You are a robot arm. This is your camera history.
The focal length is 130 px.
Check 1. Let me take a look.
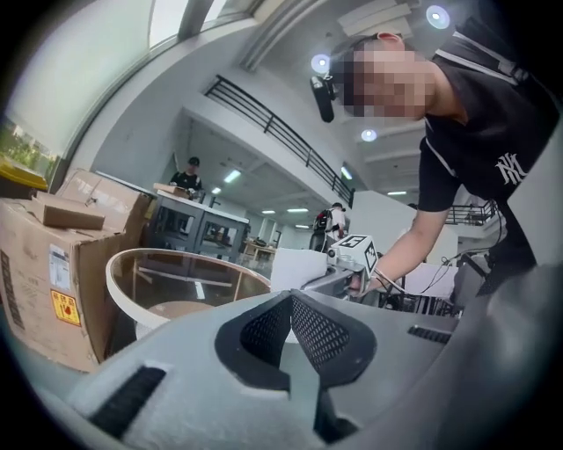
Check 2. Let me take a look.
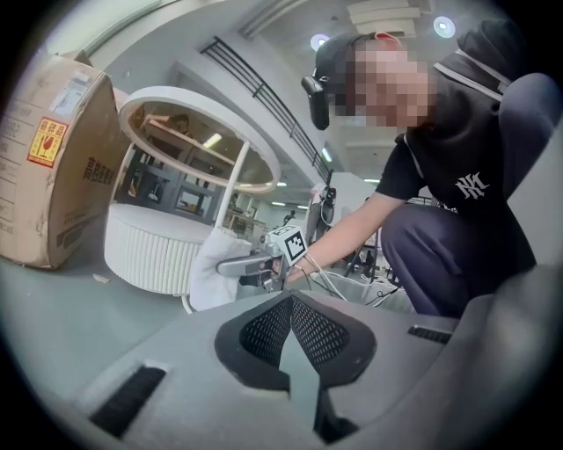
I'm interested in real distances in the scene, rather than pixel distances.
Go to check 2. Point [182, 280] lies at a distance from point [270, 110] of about 402.6cm.
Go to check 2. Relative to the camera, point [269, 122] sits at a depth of 273.7cm.
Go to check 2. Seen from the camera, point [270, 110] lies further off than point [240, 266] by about 258.8cm.
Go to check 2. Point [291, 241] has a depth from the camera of 28.5cm.
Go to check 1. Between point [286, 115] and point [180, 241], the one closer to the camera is point [180, 241].
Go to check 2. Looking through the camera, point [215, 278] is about 21.3cm away.
